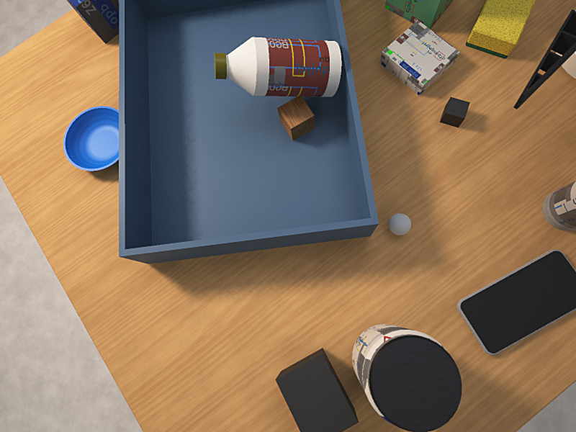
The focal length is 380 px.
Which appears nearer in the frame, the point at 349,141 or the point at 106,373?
the point at 349,141

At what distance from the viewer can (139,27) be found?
56.4 cm

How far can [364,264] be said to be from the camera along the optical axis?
18.94 inches

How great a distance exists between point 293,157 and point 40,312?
127.2cm

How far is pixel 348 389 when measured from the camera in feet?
1.470

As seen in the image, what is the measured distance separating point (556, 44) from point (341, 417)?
39.5 centimetres

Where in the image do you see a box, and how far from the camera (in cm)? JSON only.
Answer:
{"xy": [316, 395], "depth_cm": 39.5}

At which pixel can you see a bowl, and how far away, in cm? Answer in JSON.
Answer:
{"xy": [93, 139], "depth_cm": 55.6}

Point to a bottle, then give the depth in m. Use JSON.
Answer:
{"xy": [283, 67], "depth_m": 0.444}

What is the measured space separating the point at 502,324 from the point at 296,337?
24.5 centimetres

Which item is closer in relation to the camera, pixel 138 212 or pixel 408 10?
pixel 138 212

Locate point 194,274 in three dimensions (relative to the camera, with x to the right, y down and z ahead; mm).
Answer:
(-124, 78, 498)

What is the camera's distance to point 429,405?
30.2 cm

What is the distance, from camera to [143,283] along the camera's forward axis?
50.2 cm

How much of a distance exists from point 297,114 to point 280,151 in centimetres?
5.8

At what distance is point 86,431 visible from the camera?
122.3 cm

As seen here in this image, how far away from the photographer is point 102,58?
594mm

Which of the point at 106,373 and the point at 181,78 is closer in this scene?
the point at 181,78

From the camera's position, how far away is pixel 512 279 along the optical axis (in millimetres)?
453

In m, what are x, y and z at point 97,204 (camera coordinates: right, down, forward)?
(-0.272, -0.017, 0.535)
